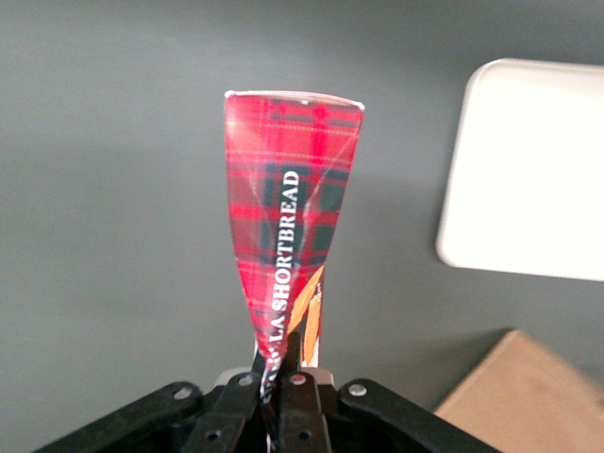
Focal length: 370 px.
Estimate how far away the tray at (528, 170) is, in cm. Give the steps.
Actual size ≈ 27.4 cm
Edge pixels: (518, 273), (536, 61)
Size in the image = √((536 − 518)² + (273 − 61)²) = 213 px
Distance from the camera = focal length × actual size / size in the image = 370 × 27.4 / 213 = 47.6 cm
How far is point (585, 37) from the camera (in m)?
0.43
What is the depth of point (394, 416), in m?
0.10
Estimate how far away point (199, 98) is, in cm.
46.6
